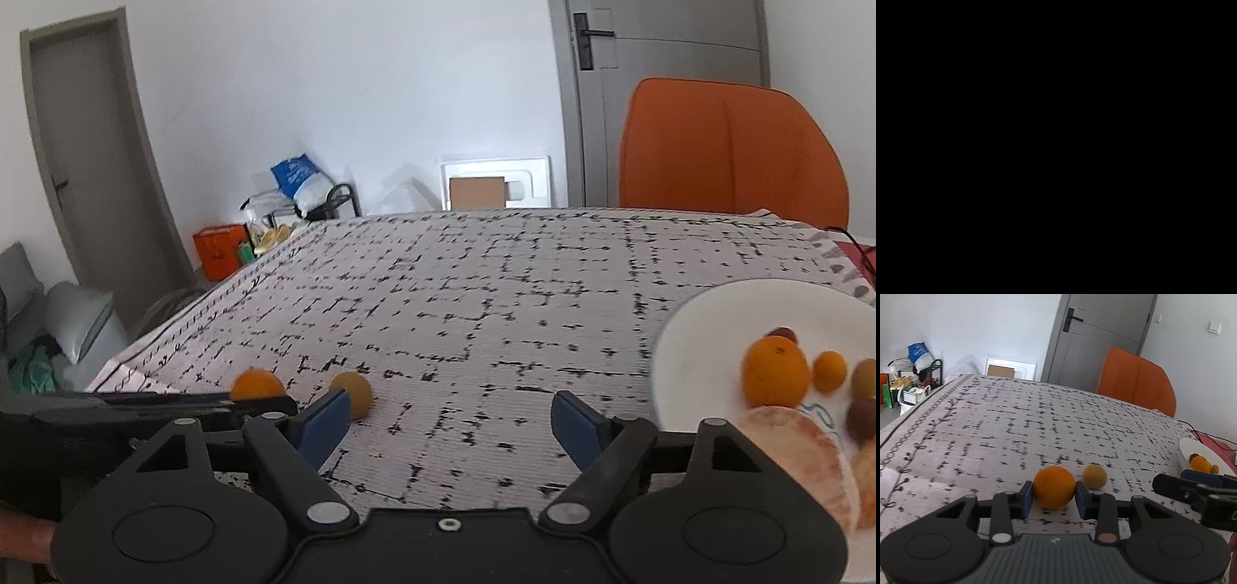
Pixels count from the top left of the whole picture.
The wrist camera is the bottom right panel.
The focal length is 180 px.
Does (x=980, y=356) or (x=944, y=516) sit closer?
(x=944, y=516)

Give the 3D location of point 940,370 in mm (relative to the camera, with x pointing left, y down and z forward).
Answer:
(1143, -681, 1387)

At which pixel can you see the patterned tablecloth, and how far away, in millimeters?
(998, 436), 225 millimeters

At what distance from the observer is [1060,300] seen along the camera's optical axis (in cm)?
120.7

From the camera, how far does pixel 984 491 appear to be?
0.153 metres

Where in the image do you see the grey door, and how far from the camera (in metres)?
(1095, 336), 1.428 metres

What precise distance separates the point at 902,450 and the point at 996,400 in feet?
0.627

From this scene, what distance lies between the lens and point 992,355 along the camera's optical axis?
1.439m

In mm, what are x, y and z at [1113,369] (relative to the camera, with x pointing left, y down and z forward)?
(-221, -277, 661)

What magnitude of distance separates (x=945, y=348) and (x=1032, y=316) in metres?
0.870

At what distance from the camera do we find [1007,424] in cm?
25.2

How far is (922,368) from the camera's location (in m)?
1.180

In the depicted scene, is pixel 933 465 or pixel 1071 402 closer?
pixel 933 465

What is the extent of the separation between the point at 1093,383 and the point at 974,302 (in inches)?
54.83

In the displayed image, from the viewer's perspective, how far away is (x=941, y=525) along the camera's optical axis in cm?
5.7

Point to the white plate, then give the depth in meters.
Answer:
[1202, 450], 0.311 meters

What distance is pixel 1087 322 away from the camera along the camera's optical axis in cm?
135.0

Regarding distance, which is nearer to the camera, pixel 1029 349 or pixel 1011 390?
pixel 1011 390

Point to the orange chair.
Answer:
(1137, 380)

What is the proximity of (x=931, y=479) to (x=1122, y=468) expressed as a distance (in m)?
0.234

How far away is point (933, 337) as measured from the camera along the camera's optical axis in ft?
3.983
